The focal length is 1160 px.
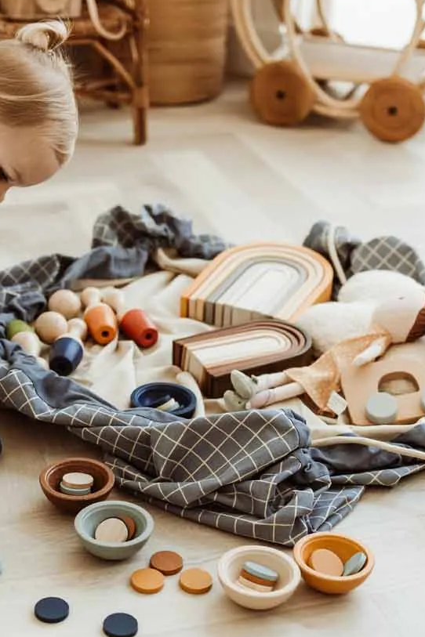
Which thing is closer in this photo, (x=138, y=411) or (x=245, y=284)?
(x=138, y=411)

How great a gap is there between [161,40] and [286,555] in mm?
2046

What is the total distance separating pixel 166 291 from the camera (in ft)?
7.10

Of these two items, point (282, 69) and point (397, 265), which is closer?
point (397, 265)

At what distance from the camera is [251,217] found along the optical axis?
2.57 m

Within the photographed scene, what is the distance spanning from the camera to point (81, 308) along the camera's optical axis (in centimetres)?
207

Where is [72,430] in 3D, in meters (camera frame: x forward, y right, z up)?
(1.68, -0.20, -0.16)

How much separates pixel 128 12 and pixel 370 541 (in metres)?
1.83

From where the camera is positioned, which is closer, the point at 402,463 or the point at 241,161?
the point at 402,463

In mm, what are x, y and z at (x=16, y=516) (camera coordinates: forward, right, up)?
(1564, -267, -270)

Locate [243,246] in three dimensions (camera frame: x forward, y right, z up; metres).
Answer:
(2.22, 0.06, 0.14)

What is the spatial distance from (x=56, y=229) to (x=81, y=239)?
0.24 feet

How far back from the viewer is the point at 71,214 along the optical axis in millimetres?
2541

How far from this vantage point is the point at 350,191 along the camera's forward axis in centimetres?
275

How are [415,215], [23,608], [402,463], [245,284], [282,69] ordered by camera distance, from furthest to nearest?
1. [282,69]
2. [415,215]
3. [245,284]
4. [402,463]
5. [23,608]

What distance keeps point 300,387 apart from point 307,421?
7 centimetres

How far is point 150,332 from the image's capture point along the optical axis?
1991mm

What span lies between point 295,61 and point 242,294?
1204 mm

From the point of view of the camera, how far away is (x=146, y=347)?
1.99 m

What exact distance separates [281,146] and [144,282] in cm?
95

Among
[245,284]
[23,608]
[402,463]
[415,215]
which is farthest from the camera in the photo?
[415,215]

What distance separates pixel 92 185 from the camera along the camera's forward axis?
8.92 feet

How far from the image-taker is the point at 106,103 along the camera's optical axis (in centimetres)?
329
